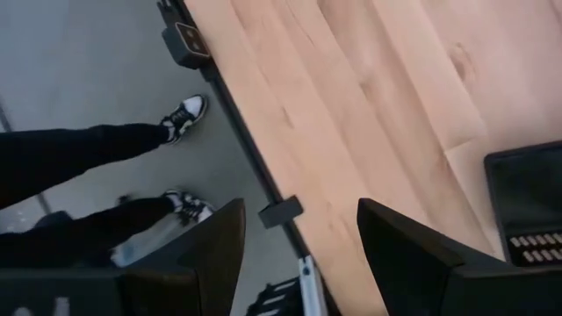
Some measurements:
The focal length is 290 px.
1. Determine the left-right offset of the black basket at x=529, y=204 from the fingertips. Measure in centimeters.
Right: 23.0 cm
